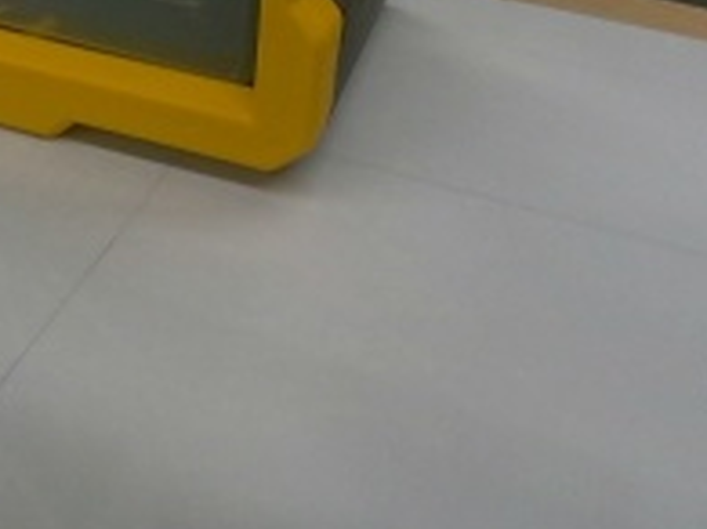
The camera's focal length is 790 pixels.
Seen from the camera, of the point at (x=74, y=378) and the point at (x=172, y=204) the further one is the point at (x=172, y=204).
In the depth comparison of the point at (x=596, y=454) and the point at (x=135, y=121), the closer one is the point at (x=596, y=454).
Relative to the camera, the point at (x=397, y=309) sits at a depth of 194 millimeters.
The distance from the point at (x=128, y=70) to the point at (x=397, y=309) is 96 millimeters.
